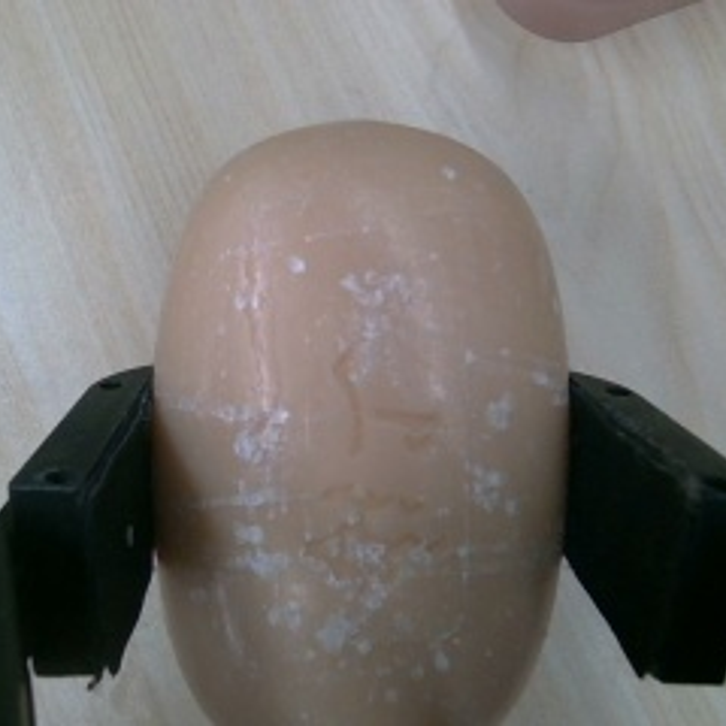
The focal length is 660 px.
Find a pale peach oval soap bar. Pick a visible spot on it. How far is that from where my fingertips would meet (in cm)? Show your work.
Where the fingertips would meet: pixel (341, 401), depth ≈ 11.2 cm
Pale peach oval soap bar: pixel (358, 437), depth ≈ 6.9 cm
Forward = object depth - fingertip depth = 6.9 - 11.2 = -4.3 cm
Right of the fingertips ≈ -0.2 cm
Down from the fingertips ≈ 0.1 cm
Straight-line distance = √(forward² + right² + down²) = √((-4.3)² + (-0.2)² + 0.1²) = 4.3 cm
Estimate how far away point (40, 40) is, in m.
0.153
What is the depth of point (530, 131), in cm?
15.6
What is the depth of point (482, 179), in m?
0.076
